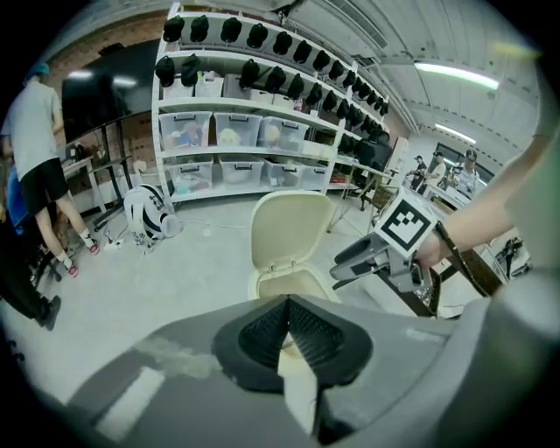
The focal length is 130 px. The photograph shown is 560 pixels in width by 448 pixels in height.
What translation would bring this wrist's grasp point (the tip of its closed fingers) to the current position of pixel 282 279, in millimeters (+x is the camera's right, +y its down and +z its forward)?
(-14, 98, 265)

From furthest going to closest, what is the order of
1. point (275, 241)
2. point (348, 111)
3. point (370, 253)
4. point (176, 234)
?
point (348, 111), point (176, 234), point (275, 241), point (370, 253)

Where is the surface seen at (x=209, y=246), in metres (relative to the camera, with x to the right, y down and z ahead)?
(-0.556, 0.134, 0.902)

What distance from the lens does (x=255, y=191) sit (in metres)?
1.431

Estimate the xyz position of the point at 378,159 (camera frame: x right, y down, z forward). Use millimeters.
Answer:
(1300, -951, 1473)

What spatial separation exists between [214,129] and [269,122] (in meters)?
0.511

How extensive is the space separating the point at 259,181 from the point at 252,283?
1.272 m

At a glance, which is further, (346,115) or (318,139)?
(318,139)

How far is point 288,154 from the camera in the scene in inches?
51.38

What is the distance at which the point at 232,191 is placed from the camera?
1.319 meters

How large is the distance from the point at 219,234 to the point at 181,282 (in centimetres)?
46.6

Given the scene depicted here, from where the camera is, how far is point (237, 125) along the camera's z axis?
3.155 ft

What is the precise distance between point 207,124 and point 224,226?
0.889m

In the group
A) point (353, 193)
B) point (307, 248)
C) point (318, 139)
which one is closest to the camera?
point (307, 248)

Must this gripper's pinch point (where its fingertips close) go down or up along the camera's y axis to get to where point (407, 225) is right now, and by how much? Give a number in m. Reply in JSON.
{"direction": "up", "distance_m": 0.057}

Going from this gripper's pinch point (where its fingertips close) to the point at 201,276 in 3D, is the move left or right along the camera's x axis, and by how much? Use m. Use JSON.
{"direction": "left", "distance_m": 0.515}

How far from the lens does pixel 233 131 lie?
990 mm

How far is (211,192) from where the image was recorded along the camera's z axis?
1.226 m

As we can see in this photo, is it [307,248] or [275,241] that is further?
[307,248]

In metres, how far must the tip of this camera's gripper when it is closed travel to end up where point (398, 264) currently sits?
0.166

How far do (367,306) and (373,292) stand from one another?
0.136 m

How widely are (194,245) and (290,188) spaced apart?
122.9 cm

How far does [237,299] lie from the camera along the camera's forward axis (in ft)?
2.146

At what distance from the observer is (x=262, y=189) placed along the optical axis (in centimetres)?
146.3

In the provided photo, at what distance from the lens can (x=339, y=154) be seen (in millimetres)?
1734

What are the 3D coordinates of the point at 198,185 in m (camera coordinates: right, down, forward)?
(-0.868, -0.438, 1.158)

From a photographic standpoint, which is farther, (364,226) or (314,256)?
(364,226)
